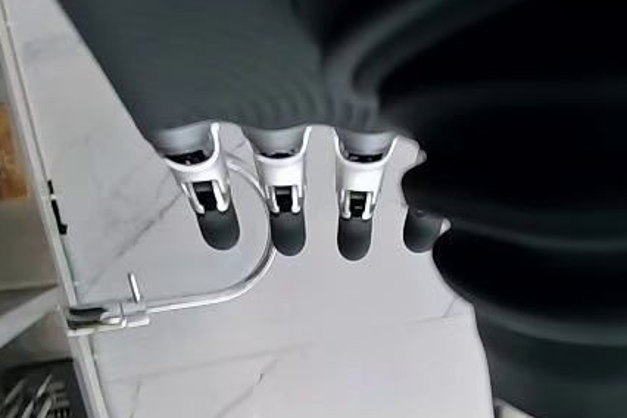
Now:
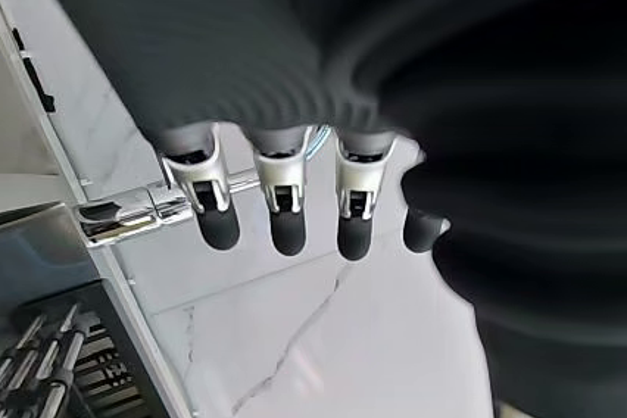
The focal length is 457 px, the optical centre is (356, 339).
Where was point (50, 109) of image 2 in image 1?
[63, 232]
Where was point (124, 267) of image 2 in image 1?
[93, 347]
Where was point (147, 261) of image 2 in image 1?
[112, 345]
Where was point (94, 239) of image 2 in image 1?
[75, 328]
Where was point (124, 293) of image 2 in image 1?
[88, 368]
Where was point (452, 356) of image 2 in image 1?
out of view
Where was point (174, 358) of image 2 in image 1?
out of view
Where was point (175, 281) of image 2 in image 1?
[131, 360]
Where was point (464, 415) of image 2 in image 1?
out of view
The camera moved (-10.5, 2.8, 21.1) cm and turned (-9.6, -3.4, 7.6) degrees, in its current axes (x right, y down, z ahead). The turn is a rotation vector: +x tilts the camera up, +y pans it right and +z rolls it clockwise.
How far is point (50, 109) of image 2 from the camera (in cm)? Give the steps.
In image 1: (63, 232)
Lens distortion: small
With the camera's turn undone = (63, 232) rotated by (9.6, 3.4, -7.6) degrees = (71, 192)
Disparity in y = 192 - 109 = 83 px
Pixels from centre = 192 - 339 = -147 px
Depth = (focal length * move down - pixels from centre * move ahead) / disparity = (457 * 2.8 - (-147) * 21.1) / 83 = (1279.6 - (-3101.7)) / 83 = 4381.3 / 83 = 52.8 cm
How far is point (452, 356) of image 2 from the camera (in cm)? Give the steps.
In image 1: out of view, so can't triangulate
Depth by eye ~ 85.2 cm
